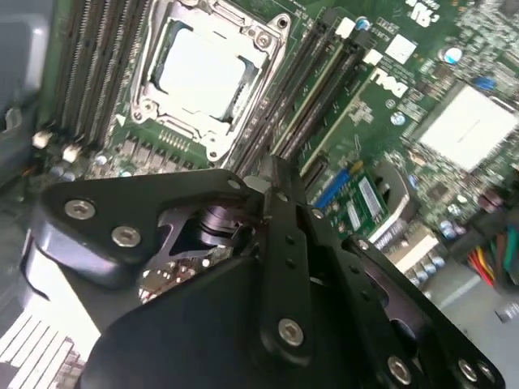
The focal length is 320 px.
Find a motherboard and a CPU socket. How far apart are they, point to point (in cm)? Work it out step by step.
Motherboard: at (388, 97), depth ~ 19.9 cm
CPU socket: at (209, 61), depth ~ 18.8 cm
Offset in the image plane ~ 11.1 cm
Depth offset = 19.9 - 18.8 = 1.1 cm
Distance = sqrt(offset in the image plane**2 + depth offset**2) = sqrt(11.1**2 + 1.1**2) = 11.2 cm
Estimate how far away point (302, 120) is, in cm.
20.7
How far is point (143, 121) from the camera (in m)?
0.22
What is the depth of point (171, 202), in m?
0.09
